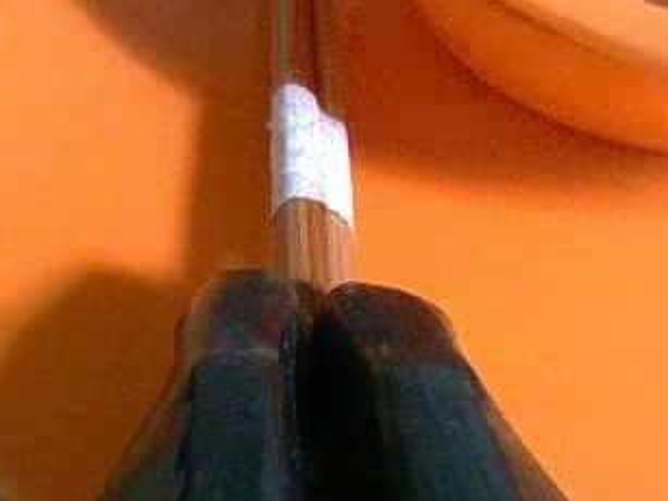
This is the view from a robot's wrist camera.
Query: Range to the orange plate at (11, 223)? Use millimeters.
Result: In this image, the depth of the orange plate at (11, 223) is roughly 125 millimetres.
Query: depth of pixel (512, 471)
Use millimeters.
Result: From the lens, pixel (512, 471) is about 65 millimetres away.
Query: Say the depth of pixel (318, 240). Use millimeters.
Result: Pixel (318, 240) has a depth from the camera of 126 millimetres.
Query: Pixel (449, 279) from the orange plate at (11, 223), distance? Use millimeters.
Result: Measured in 3D, the distance from pixel (449, 279) to the orange plate at (11, 223) is 65 millimetres.
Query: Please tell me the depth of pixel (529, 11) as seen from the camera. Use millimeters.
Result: In this image, the depth of pixel (529, 11) is roughly 92 millimetres.
